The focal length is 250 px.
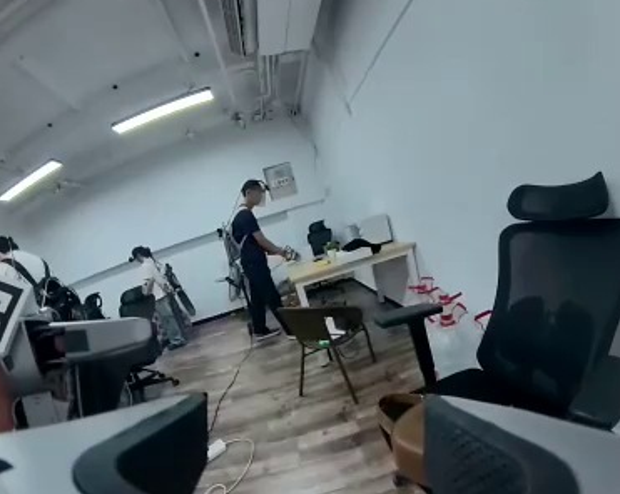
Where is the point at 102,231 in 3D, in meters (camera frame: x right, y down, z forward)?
(-3.588, -0.354, 3.683)

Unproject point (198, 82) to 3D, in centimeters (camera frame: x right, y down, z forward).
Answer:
(-143.5, -216.7, 287.2)

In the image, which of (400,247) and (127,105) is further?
(127,105)

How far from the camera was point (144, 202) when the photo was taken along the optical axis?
3800mm

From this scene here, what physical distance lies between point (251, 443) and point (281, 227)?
10.945 ft

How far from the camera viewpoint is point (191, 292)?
391.7 centimetres

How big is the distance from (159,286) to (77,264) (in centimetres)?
207.6

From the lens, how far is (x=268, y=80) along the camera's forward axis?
10.085 ft

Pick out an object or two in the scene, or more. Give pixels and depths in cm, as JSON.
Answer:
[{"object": "bag", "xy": [406, 441], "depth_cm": 42.9}]

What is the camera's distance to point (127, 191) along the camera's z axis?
12.317ft

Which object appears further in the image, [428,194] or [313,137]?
[313,137]

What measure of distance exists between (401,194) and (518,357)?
1.435 meters

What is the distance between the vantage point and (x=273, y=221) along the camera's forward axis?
4162 mm

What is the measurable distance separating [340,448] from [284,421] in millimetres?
427

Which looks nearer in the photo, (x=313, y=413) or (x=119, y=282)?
(x=313, y=413)

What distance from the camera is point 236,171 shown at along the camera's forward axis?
13.246 ft

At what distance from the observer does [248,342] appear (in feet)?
8.932

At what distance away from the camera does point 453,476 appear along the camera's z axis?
5.3 centimetres
